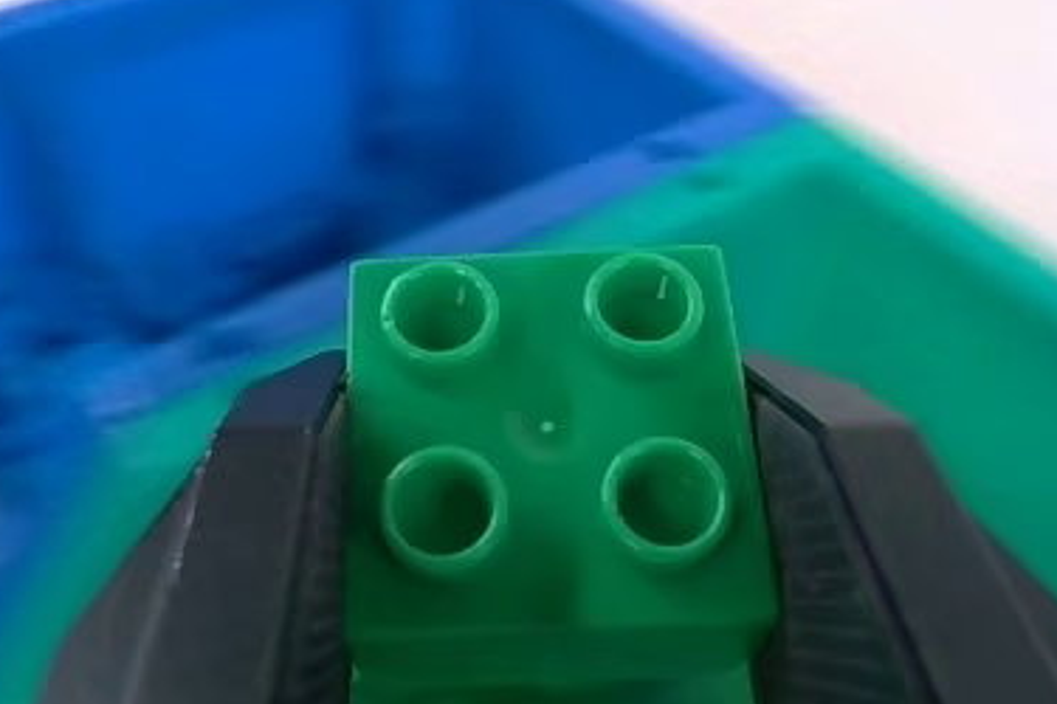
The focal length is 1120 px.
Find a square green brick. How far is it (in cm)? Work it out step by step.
Position in the image: (551, 454)
Edges: (548, 256), (563, 683)
Apparent span = √((563 - 548)² + (683 - 256)²) = 427 px
Physical span ≈ 3.3 cm
Distance from the camera = focal length × physical span / apparent span = 1120 × 3.3 / 427 = 8.7 cm
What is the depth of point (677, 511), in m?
0.081
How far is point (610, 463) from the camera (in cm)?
8.3
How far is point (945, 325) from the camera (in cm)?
18.3
